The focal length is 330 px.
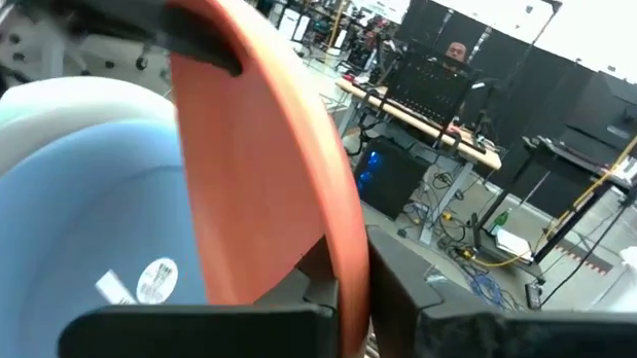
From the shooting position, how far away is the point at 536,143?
2498mm

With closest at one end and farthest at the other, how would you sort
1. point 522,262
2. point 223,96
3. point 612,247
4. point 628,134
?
1. point 223,96
2. point 628,134
3. point 522,262
4. point 612,247

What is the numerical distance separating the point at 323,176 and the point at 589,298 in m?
3.247

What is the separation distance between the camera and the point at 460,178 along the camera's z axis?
8.363ft

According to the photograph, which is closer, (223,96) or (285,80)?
(285,80)

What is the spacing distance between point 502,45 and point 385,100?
78.98 inches

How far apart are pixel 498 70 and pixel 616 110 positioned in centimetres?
150.2

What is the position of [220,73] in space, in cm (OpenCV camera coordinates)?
(-4.9, -5.2, 16.5)

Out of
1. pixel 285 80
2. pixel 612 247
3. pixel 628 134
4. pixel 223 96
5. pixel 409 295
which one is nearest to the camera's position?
pixel 409 295

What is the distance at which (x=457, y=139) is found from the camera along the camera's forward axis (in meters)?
2.153

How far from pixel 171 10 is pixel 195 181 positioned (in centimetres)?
10.1

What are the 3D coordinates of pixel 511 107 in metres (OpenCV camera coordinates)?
(2.075, -0.768, 3.523)

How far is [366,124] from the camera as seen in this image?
2686mm

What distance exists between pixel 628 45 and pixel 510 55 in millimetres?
1050

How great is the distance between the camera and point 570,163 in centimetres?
220.2

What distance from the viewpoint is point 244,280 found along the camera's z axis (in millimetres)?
182

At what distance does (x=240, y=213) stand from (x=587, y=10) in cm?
440.9

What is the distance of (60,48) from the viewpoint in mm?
2046

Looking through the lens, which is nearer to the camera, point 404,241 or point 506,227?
point 404,241

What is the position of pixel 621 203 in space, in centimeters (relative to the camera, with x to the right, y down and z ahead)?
(201.8, 16.1, 217.6)

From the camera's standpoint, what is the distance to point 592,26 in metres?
3.255

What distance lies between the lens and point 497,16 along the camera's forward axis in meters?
3.296
